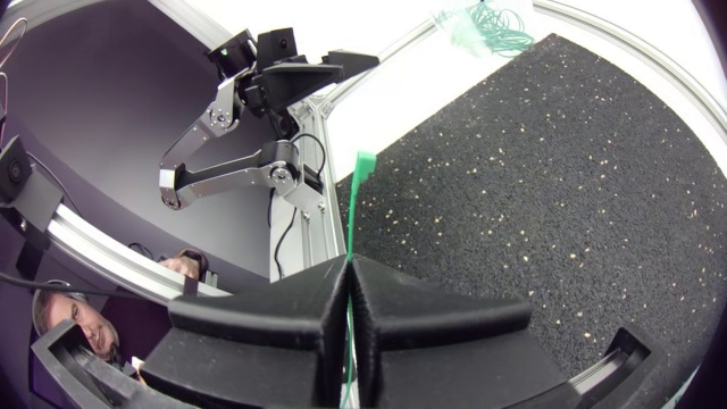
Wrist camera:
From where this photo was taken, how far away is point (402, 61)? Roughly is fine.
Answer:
around 661 mm
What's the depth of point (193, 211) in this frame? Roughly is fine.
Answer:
around 1302 mm
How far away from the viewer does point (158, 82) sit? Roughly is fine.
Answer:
around 1459 mm
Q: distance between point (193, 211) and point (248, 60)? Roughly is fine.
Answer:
around 1319 mm
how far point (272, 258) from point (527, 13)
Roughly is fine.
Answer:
around 777 mm
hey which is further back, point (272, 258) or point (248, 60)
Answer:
point (272, 258)
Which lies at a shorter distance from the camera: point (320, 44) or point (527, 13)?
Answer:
point (527, 13)
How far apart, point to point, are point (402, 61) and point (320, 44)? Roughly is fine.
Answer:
around 246 mm
